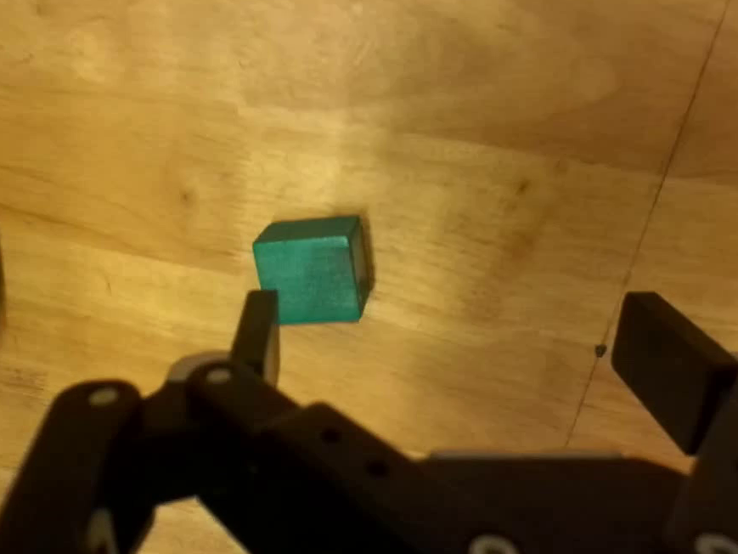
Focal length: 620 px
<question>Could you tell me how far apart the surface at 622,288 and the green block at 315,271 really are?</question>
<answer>About 12.9 cm.</answer>
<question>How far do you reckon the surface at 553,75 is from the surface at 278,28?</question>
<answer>About 10.9 cm.</answer>
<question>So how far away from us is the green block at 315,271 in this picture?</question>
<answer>About 24.5 cm.</answer>
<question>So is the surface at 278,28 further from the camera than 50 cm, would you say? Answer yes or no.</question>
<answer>No.</answer>
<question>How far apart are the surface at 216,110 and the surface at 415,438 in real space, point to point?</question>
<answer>About 18.0 cm.</answer>
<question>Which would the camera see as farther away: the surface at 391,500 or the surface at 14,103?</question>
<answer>The surface at 14,103.</answer>
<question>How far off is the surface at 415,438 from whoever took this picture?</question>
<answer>About 30.8 cm.</answer>
